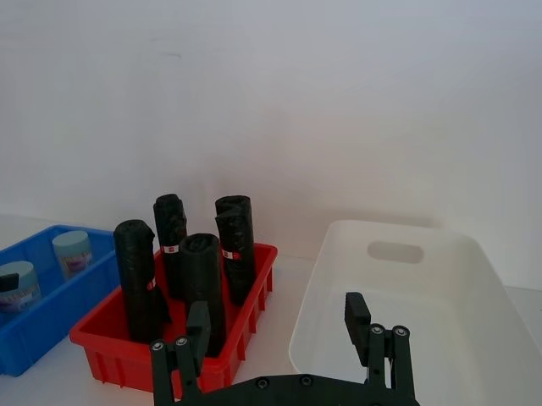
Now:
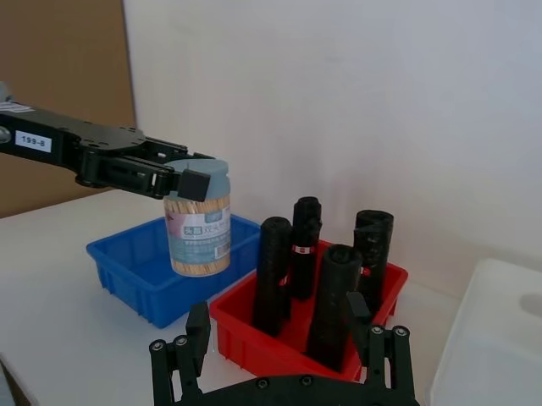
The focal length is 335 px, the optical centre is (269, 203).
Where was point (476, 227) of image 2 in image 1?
[326, 195]
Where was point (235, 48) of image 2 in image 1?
[62, 48]
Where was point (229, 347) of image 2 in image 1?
[103, 369]
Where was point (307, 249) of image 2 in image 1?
[176, 248]
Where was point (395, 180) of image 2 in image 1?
[252, 165]
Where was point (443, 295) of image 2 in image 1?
[313, 261]
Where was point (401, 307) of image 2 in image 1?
[279, 281]
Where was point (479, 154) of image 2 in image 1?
[316, 130]
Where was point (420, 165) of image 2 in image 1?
[271, 147]
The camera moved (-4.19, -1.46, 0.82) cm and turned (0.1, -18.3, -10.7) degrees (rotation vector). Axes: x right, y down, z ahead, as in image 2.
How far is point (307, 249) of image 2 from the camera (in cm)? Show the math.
In image 1: (176, 248)
Lens distortion: small
Without the rotation = (176, 248) rotated by (-0.1, 18.3, 10.7) degrees = (278, 239)
Disparity in x = 278 - 307 = -29 px
Pixels from centre = 278 - 269 = 9 px
Depth = (focal length * move right - pixels from centre * move ahead) / disparity = (335 * (-4.19) - 9 * 0.82) / (-29) = (-1403.65 - 7.38) / (-29) = -1411.03 / (-29) = 48.7 cm
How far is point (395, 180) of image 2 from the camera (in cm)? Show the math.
In image 1: (252, 165)
Lens distortion: small
Without the rotation = (252, 165) rotated by (-0.1, 18.3, 10.7) degrees = (368, 172)
Disparity in x = 368 - 395 = -27 px
Pixels from centre = 368 - 269 = 99 px
Depth = (focal length * move right - pixels from centre * move ahead) / disparity = (335 * (-4.19) - 99 * 0.82) / (-27) = (-1403.65 - 81.18) / (-27) = -1484.83 / (-27) = 55.0 cm
